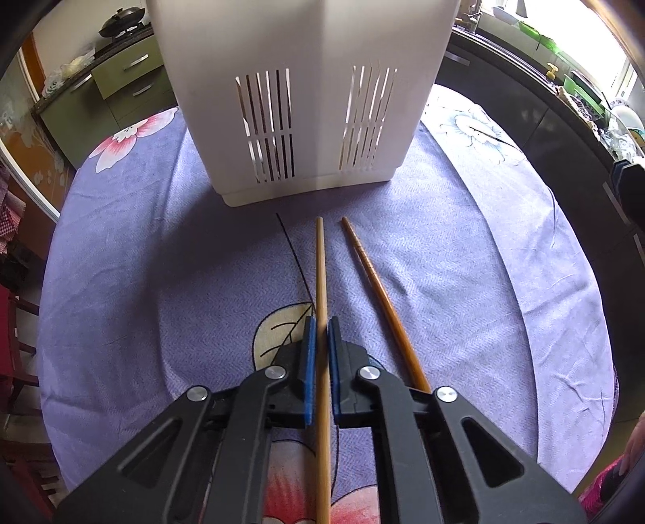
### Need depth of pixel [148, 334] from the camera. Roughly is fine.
Approx. 5 inches

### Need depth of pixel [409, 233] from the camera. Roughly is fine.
Approx. 6 inches

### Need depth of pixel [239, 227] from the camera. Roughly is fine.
Approx. 6 inches

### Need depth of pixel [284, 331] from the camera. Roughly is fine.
Approx. 5 inches

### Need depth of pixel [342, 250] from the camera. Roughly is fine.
Approx. 6 inches

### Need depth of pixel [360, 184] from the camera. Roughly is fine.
Approx. 7 inches

